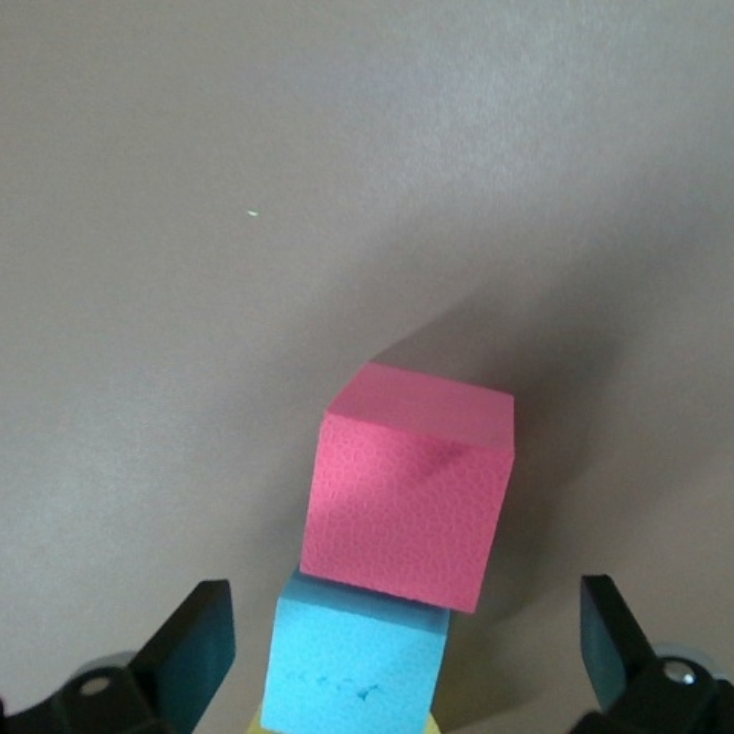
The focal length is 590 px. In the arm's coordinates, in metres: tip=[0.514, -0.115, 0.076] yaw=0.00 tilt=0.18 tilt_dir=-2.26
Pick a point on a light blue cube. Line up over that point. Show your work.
Light blue cube: at (357, 653)
Where the gripper would land: (421, 537)
Gap right in the image: about -0.023 m
Gap up in the image: about -0.045 m
Image right, in the arm's axes = (cos(yaw), sin(yaw)) = (cos(0.00), sin(0.00)) = (1.000, 0.000)
Image up, in the arm's axes = (-sin(yaw), cos(yaw)) = (0.000, 1.000)
Move = gap right * image right + gap up * image up = -0.023 * (1.000, 0.000) + (-0.045) * (0.000, 1.000) = (-0.023, -0.045) m
New position = tip + move = (0.514, -0.115) + (-0.023, -0.045) = (0.491, -0.160) m
Distance to move = sqrt((-0.023)^2 + (-0.045)^2) = 0.051 m
Lined up to begin with (within 0.02 m)? 0.051 >= 0.02, so no
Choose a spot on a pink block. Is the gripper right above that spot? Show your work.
Pink block: at (415, 457)
Where the gripper would land: (421, 537)
Gap right in the image: about -0.001 m
Gap up in the image: about 0.028 m
Image right, in the arm's axes = (cos(yaw), sin(yaw)) = (cos(0.00), sin(0.00)) = (1.000, 0.000)
Image up, in the arm's axes = (-sin(yaw), cos(yaw)) = (0.000, 1.000)
Move = gap right * image right + gap up * image up = -0.001 * (1.000, 0.000) + 0.028 * (0.000, 1.000) = (-0.001, 0.028) m
New position = tip + move = (0.514, -0.115) + (-0.001, 0.028) = (0.513, -0.087) m
Distance to move = sqrt((-0.001)^2 + 0.028^2) = 0.028 m
Lined up (within 0.02 m)? 0.028 >= 0.02, so no
